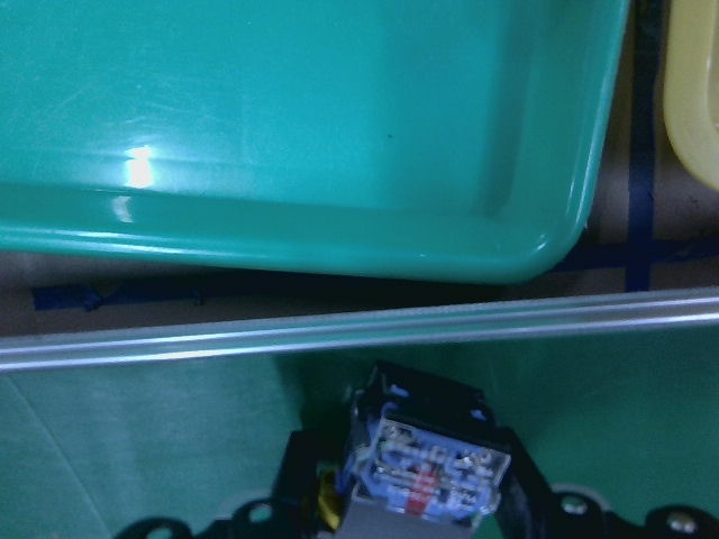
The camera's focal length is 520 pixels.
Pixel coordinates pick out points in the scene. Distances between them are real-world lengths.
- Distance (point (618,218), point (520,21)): 3.3 in
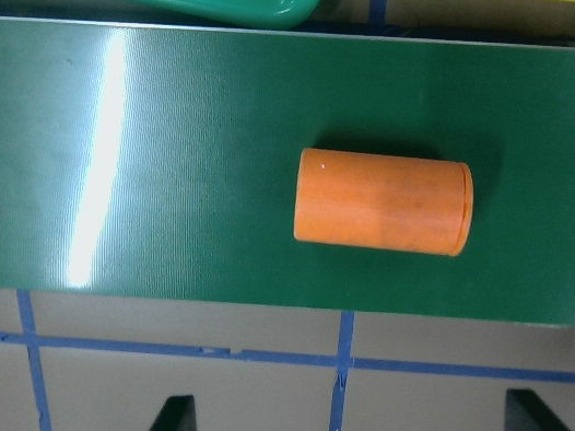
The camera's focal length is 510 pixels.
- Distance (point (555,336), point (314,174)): 10.0 in
